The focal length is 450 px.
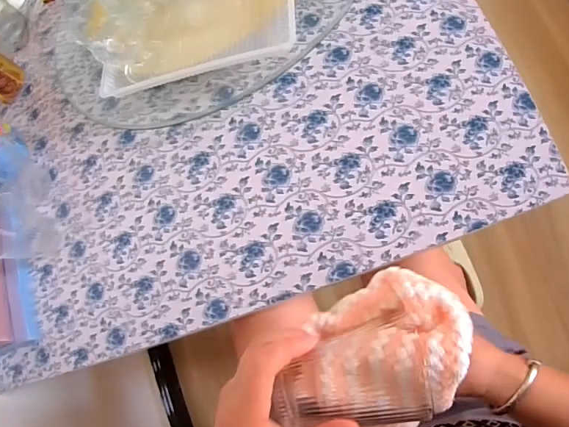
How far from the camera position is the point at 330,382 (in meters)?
0.260

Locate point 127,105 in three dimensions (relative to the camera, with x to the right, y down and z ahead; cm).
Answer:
(-20.5, -13.8, 54.6)

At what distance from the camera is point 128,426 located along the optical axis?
81.0 centimetres

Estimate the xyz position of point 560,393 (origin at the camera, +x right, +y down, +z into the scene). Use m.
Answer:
(0.185, 0.123, 0.247)

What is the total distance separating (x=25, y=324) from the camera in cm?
50.5

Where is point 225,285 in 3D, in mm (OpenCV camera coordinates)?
(-61, 72, 455)

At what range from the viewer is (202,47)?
0.509 m

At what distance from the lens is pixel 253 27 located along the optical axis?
49.1 cm

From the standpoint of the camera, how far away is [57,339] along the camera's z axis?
516mm

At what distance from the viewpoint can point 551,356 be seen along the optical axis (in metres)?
0.836

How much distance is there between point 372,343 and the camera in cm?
25.6

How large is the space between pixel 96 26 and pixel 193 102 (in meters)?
0.152

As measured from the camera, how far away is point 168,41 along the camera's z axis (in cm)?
51.8
